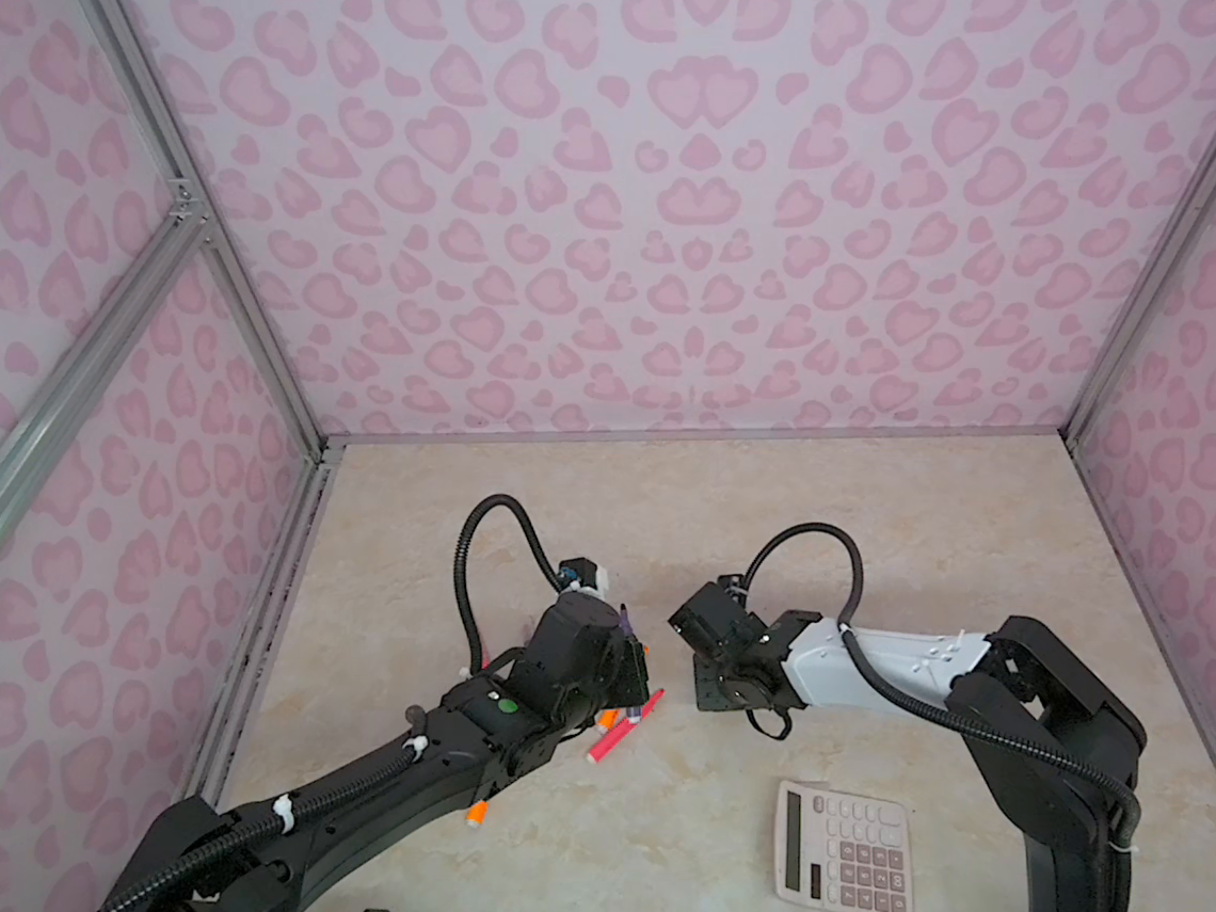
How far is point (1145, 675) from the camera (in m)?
0.980
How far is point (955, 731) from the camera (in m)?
0.491
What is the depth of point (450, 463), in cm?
122.0
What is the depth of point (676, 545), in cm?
110.5
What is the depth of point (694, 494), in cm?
116.4
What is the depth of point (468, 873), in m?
0.834
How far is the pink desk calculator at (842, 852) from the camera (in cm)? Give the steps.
True size ≈ 14.7 cm
Endpoints: (773, 840), (911, 864)
Apparent size = √((911 - 773)² + (864 - 840)²) = 140 px
Focal length ≈ 800 px
Depth = focal length · true size / apparent size = 800 · 14.7 / 140 = 84.0 cm
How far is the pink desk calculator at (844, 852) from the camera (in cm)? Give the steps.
True size ≈ 11.6 cm
Endpoints: (834, 909), (854, 794)
Apparent size = √((854 - 834)² + (909 - 794)²) = 117 px
Depth = focal length · true size / apparent size = 800 · 11.6 / 117 = 79.3 cm
